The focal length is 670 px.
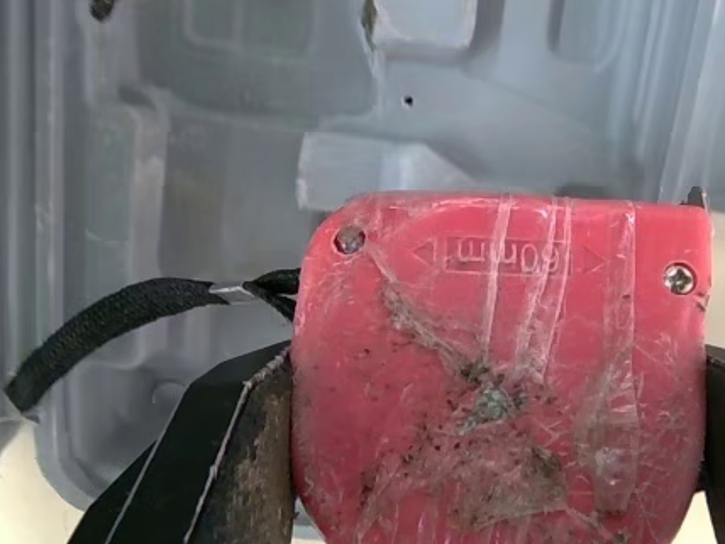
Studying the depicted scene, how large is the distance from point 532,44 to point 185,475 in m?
0.099

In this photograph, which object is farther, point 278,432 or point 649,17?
point 649,17

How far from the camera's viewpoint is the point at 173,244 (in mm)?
133

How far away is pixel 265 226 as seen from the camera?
0.135m

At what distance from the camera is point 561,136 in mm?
126

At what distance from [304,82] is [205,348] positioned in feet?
0.184

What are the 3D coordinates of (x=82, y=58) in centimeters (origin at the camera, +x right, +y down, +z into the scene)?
(-4.9, -3.7, 12.4)

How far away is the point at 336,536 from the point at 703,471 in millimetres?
50

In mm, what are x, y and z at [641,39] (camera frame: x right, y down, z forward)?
(52, -43, 121)

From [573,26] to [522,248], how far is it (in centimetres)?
5.9

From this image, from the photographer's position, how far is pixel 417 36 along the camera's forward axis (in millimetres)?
125

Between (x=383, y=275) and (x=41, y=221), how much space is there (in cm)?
7.2

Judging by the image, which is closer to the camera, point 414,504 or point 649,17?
point 414,504

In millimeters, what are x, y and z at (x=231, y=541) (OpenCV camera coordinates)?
(-13, 27, 66)

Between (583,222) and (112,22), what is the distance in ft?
0.305

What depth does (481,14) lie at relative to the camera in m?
0.124

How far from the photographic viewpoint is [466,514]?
0.263 feet

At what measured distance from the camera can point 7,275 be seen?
0.130m

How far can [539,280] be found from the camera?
0.278ft

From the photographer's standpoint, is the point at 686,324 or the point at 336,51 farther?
the point at 336,51

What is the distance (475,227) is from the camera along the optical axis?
0.287 ft
